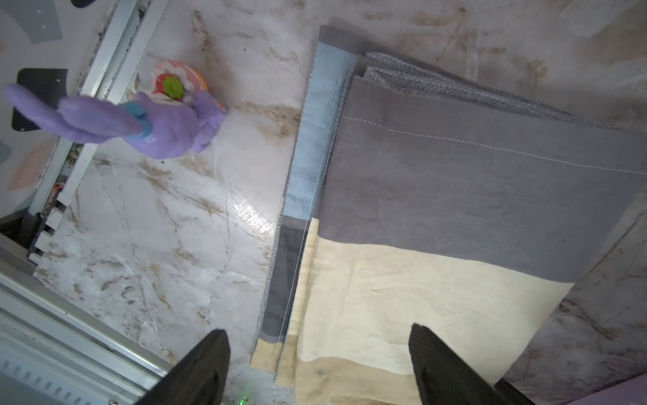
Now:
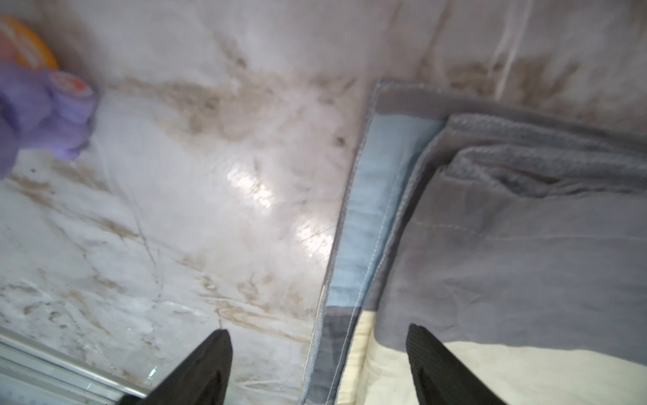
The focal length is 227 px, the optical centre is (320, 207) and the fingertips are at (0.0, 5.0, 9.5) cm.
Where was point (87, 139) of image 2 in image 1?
[211, 140]
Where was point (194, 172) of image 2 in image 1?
[276, 162]
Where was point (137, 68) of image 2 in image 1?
[256, 97]
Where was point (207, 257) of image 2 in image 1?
[271, 228]
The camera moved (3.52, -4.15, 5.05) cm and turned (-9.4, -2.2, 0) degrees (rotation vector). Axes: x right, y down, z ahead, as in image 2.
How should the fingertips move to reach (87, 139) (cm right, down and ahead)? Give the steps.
In image 1: (211, 140)
Lens distortion: small
Corrected for the turn = (211, 140) rotated by (9.4, 2.2, 0) degrees = (215, 99)
Parallax in x = 215 - 87 = 128 px
Pixels from centre = 215 - 320 = -105 px
Depth = (focal length · move right - pixels from centre · move ahead) / parallax = (227 · 3.52 - (-105) · 5.05) / 128 = (799.04 - (-530.25)) / 128 = 1329.29 / 128 = 10.4 cm
Right of the camera = (x - centre x) · depth / focal length = (87 - 320) · 10.4 / 227 = -10.7 cm
Down from the camera = (y - centre y) · depth / focal length = (139 - 207) · 10.4 / 227 = -3.1 cm
Offset = (right, down, depth) - fingertips = (-10.7, -3.1, 10.4) - (0.0, 5.0, 9.5) = (-10.7, -8.1, 0.9) cm
If I closed now, would that point be between the fingertips? no
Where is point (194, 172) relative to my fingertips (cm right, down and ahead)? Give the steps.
In image 1: (276, 162)
Lens distortion: small
Corrected for the turn = (276, 162) rotated by (9.4, 2.2, 0) degrees = (283, 122)
Parallax in x = 283 - 194 = 89 px
Pixels from centre = 283 - 320 = -37 px
Depth = (focal length · move right - pixels from centre · move ahead) / parallax = (227 · 3.52 - (-37) · 5.05) / 89 = (799.04 - (-186.85)) / 89 = 985.89 / 89 = 11.1 cm
Right of the camera = (x - centre x) · depth / focal length = (194 - 320) · 11.1 / 227 = -6.2 cm
Down from the camera = (y - centre y) · depth / focal length = (172 - 207) · 11.1 / 227 = -1.7 cm
Offset = (right, down, depth) - fingertips = (-6.2, -1.7, 11.1) - (0.0, 5.0, 9.5) = (-6.2, -6.7, 1.6) cm
If I closed now, would that point be between the fingertips? no
